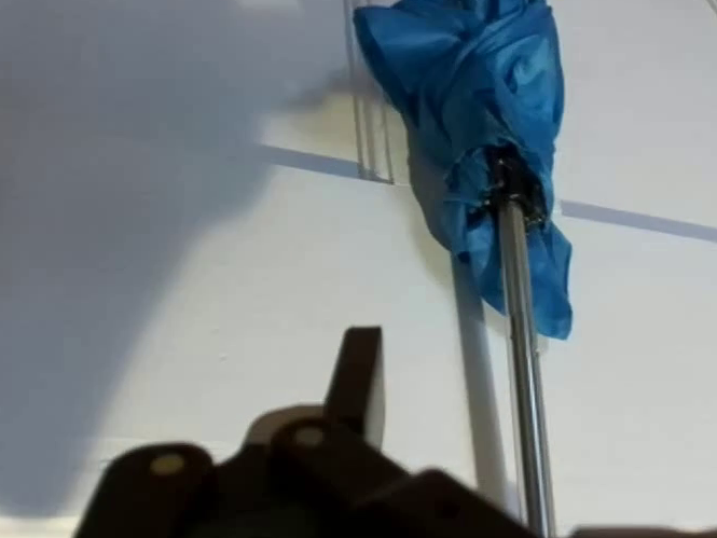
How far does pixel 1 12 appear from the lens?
1.378ft

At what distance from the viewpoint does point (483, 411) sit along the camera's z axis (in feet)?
1.039

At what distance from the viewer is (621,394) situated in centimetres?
34.2

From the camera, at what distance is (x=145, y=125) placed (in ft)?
1.273

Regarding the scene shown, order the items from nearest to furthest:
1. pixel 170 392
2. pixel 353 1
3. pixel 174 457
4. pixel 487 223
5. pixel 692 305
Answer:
pixel 174 457
pixel 170 392
pixel 487 223
pixel 692 305
pixel 353 1

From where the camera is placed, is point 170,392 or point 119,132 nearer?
point 170,392

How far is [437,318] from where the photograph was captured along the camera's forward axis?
1.133 ft

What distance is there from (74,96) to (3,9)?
0.074 meters

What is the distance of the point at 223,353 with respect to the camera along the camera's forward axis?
0.308 meters

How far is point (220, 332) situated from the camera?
31.4cm

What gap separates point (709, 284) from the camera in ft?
1.359

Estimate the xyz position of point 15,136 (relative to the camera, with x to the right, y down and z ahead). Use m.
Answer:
(-0.146, -0.057, 0.359)

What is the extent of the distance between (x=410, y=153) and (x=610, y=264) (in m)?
0.122

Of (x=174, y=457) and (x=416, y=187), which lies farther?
(x=416, y=187)

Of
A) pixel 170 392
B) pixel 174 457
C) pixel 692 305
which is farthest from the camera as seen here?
pixel 692 305

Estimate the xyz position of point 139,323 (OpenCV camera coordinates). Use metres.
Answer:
(-0.081, 0.021, 0.307)

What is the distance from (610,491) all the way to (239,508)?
0.232m

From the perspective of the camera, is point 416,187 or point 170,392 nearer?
point 170,392

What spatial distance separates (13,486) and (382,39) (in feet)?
0.833

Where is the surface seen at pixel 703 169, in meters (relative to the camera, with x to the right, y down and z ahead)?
(0.232, -0.067, 0.511)

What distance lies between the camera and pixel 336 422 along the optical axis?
123 mm

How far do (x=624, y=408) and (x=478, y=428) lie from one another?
0.074 m

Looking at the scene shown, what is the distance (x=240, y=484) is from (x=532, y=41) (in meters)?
0.334
